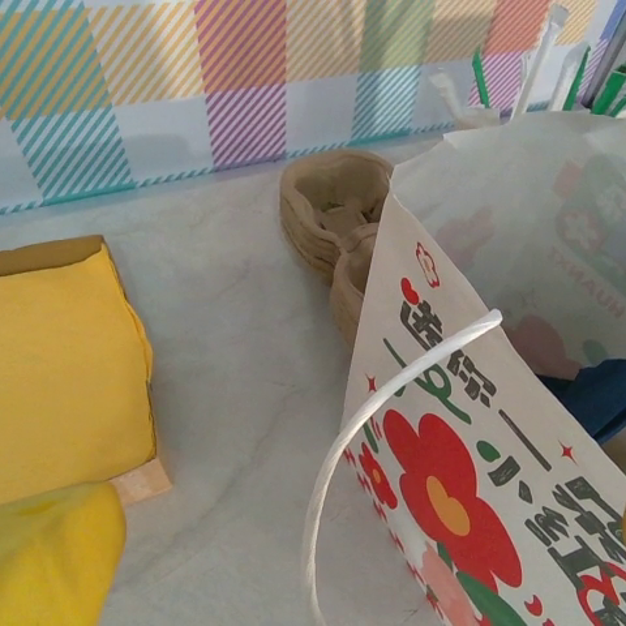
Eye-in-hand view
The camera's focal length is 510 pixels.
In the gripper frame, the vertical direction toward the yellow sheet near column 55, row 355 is down.
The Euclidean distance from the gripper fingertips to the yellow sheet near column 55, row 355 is 36.5 cm.
